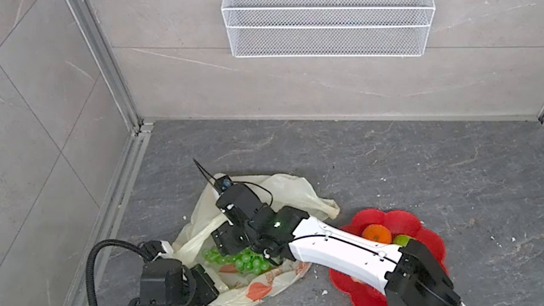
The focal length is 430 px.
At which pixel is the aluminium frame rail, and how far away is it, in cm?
(141, 129), 123.9 cm
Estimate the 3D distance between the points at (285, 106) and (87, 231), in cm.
59.8
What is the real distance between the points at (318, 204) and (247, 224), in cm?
21.9
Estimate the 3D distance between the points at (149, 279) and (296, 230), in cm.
22.7
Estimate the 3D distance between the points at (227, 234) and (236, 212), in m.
0.12
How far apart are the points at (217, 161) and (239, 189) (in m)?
0.42
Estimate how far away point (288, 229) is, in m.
0.71
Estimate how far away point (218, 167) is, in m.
1.12
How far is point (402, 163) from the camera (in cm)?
113.7
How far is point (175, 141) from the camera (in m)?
1.18
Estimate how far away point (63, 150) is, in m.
0.94
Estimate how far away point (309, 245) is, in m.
0.68
